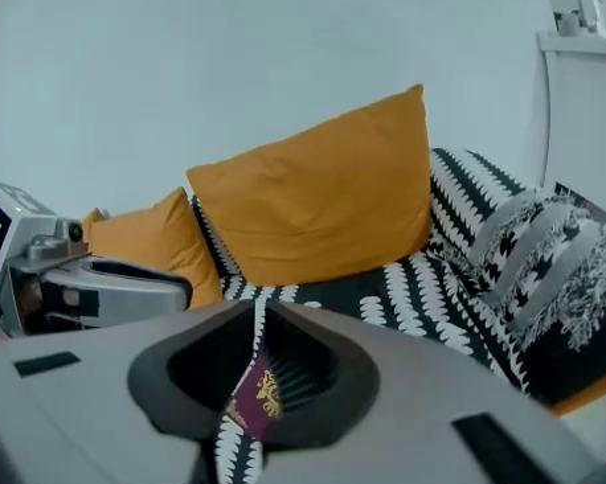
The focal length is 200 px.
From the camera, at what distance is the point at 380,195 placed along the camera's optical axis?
0.37 metres

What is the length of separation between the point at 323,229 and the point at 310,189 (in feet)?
0.28

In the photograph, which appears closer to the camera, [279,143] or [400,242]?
[279,143]

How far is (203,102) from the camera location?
16.88 inches

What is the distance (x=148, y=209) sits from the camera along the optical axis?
1.514ft

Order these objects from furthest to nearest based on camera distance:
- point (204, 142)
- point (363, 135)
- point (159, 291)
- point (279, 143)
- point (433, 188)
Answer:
point (204, 142), point (433, 188), point (279, 143), point (363, 135), point (159, 291)

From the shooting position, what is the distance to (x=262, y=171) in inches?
14.77

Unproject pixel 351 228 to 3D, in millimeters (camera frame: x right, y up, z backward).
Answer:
(98, 27, -410)

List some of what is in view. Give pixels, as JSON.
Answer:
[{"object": "book", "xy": [263, 392]}]

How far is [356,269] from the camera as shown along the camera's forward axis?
485mm

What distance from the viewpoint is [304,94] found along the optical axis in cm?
45.0

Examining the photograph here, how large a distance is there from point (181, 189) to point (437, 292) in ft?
2.06

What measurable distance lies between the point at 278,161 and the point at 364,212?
7.71 inches

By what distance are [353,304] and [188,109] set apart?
0.68 m

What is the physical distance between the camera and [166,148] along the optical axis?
1.621 ft

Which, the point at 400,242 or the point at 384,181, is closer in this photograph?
the point at 384,181

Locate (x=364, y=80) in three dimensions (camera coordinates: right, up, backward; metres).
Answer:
(0.187, 0.426, -0.435)

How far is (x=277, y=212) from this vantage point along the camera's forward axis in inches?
15.80
